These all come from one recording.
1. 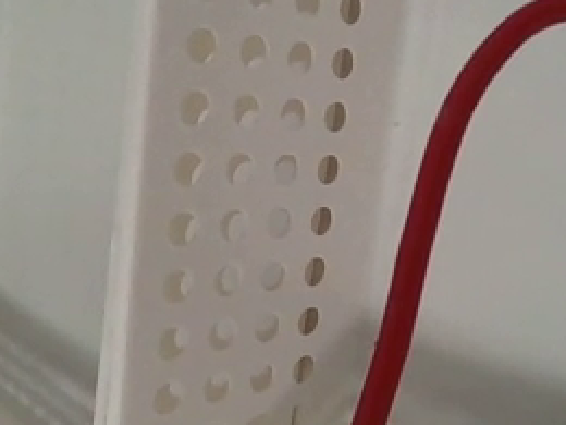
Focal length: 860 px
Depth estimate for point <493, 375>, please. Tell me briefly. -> 22.8 cm.
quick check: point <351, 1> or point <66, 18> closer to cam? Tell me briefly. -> The nearer one is point <351, 1>.
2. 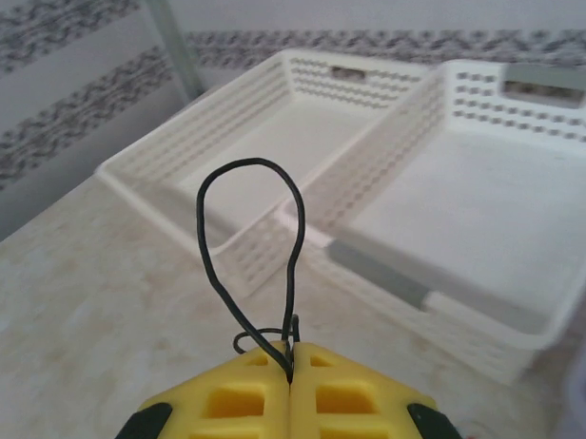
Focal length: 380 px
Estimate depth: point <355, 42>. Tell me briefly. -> About 51.8 cm.
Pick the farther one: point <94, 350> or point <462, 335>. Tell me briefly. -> point <94, 350>
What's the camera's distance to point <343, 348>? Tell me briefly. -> About 30.3 cm from the camera.
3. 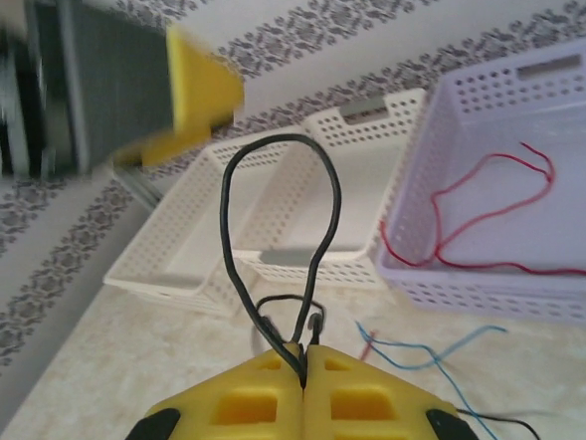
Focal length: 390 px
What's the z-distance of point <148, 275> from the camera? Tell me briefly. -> 70.0 cm.
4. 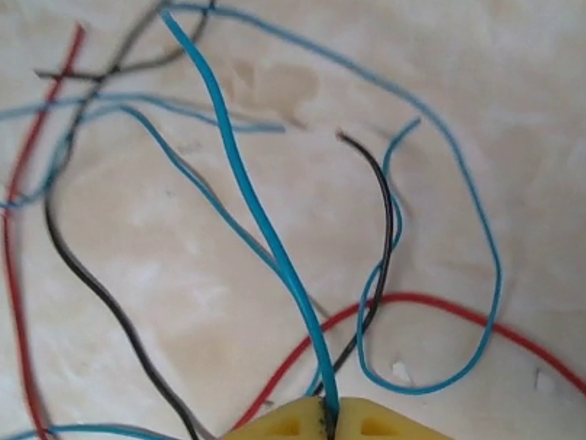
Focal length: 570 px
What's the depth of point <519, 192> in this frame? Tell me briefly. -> Maybe 21.8 cm.
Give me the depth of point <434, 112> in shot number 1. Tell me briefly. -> I'd say 23.9 cm.
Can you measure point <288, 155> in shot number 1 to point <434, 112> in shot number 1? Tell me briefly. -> About 4.3 cm, straight-line.
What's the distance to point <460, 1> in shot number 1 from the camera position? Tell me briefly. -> It's about 23.1 cm away.
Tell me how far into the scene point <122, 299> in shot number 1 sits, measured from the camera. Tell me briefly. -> The depth is 21.0 cm.
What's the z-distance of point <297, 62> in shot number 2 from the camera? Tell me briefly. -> Maybe 56.9 cm.
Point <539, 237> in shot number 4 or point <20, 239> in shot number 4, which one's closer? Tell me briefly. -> Point <539, 237> in shot number 4 is nearer.
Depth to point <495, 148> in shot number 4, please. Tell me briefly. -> Looks like 22.4 cm.
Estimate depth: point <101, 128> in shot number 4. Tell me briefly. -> I'd say 25.9 cm.
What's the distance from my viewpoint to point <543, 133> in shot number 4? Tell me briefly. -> Roughly 22.2 cm.
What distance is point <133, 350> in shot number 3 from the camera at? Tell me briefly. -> Depth: 61.4 cm.
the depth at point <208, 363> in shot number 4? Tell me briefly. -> It's 22.3 cm away.
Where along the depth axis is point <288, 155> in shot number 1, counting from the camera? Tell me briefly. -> About 23.3 cm.
